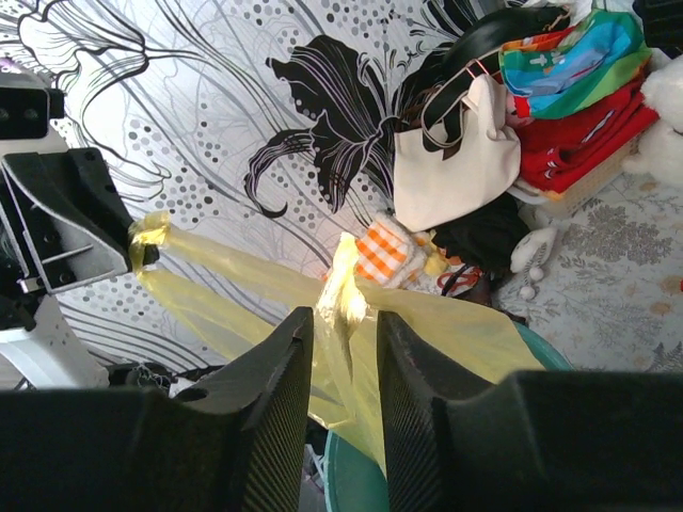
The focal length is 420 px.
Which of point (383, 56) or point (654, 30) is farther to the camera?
point (383, 56)

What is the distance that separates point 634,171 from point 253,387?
29.80 inches

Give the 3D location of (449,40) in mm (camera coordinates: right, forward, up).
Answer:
(218, 840, 453)

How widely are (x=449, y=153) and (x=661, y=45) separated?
335 mm

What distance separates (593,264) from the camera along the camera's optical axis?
0.637 m

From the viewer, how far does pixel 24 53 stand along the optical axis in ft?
1.890

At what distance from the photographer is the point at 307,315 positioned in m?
0.131

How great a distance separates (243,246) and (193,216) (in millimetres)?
119

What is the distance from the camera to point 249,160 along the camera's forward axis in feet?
2.548

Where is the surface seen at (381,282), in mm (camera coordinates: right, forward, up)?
(76, 823, -40)

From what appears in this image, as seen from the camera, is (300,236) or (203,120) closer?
(203,120)

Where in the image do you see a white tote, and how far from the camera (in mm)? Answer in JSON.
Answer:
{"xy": [455, 160], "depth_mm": 767}

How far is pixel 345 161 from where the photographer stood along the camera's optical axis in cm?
86.1

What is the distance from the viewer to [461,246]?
740 millimetres

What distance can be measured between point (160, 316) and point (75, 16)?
0.525m

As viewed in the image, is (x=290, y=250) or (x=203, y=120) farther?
(x=290, y=250)

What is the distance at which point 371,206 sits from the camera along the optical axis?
93.5cm

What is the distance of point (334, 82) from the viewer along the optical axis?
780 millimetres
